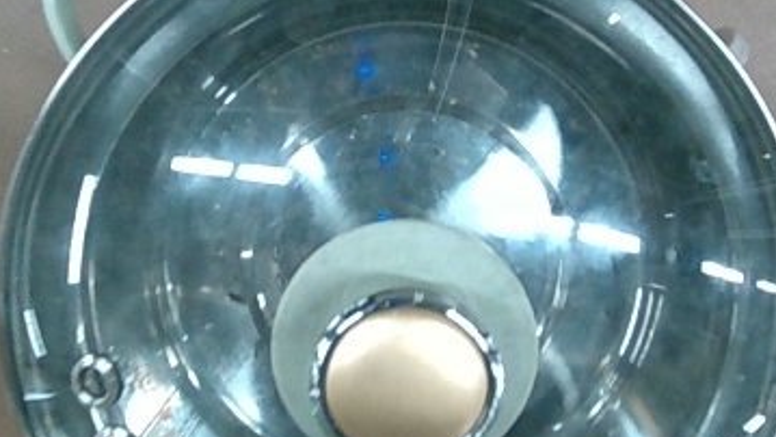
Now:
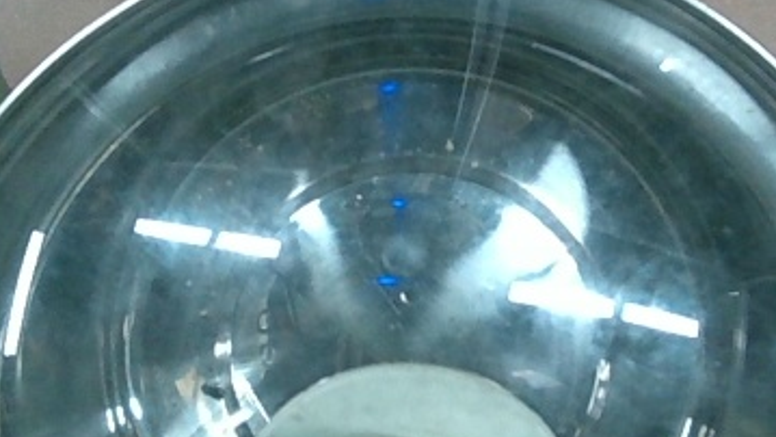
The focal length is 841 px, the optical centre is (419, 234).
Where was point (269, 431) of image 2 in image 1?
[300, 276]
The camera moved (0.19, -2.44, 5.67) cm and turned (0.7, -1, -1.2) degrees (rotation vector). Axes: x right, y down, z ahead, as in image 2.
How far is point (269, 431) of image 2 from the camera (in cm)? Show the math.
In image 1: (300, 276)
Lens distortion: small
Without the rotation = (300, 276) rotated by (-0.7, 1, 1.2) degrees = (314, 284)
Disparity in y = 284 - 431 = -147 px
Pixels from centre = 284 - 234 = 50 px
Depth = (focal length × move down - pixels from centre × move ahead) / disparity = (841 × (-2.44) - 50 × 5.67) / (-147) = (-2052.04 - 283.5) / (-147) = -2335.54 / (-147) = 15.9 cm
